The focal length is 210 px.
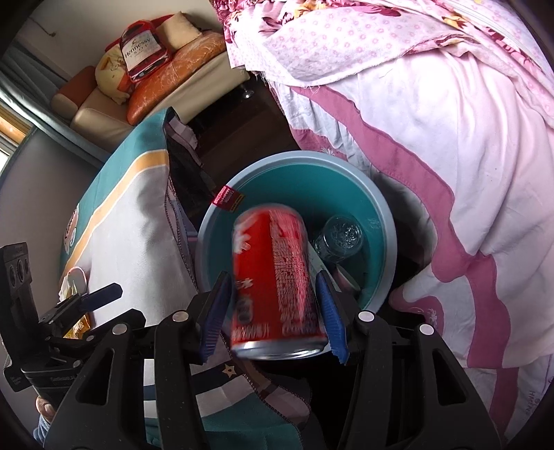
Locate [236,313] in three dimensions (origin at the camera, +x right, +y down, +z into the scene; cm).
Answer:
(-1.9, 4.6, 10.0)

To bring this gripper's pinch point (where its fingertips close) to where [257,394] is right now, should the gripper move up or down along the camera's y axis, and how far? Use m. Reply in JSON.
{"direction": "down", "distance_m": 0.143}

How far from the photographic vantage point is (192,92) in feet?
2.77

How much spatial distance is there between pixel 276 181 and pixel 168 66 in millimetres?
1064

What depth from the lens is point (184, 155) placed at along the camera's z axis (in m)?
0.55

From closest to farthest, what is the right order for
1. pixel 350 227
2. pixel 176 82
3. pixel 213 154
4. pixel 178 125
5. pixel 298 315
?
pixel 298 315 → pixel 350 227 → pixel 178 125 → pixel 176 82 → pixel 213 154

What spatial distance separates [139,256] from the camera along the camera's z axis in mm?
232

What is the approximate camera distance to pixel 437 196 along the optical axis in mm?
157

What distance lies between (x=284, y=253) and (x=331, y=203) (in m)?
0.23

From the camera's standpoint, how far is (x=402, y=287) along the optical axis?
10.57 inches

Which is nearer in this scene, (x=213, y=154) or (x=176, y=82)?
(x=176, y=82)

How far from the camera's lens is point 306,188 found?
30.1cm

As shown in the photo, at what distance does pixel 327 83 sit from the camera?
0.712 ft

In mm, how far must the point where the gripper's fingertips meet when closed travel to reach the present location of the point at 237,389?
137

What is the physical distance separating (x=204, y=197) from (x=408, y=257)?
62.8cm

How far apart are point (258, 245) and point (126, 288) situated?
237mm

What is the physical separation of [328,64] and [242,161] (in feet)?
2.71

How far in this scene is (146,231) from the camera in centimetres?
24.2

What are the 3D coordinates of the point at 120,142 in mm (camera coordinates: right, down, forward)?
(-801, -426, 843)

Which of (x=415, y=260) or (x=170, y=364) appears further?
(x=415, y=260)

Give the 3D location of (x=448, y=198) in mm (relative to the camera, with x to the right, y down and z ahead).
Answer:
(152, -22, 138)

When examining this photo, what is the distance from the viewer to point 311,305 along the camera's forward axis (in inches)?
3.88

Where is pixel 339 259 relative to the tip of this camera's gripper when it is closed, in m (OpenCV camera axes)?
(0.098, 0.017, 0.179)

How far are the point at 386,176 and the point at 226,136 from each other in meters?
1.00

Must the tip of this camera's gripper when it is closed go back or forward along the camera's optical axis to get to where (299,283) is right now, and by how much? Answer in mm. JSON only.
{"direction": "back", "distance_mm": 30}

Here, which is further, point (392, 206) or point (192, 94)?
point (192, 94)

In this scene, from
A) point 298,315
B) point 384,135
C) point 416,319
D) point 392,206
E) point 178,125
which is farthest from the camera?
point 178,125
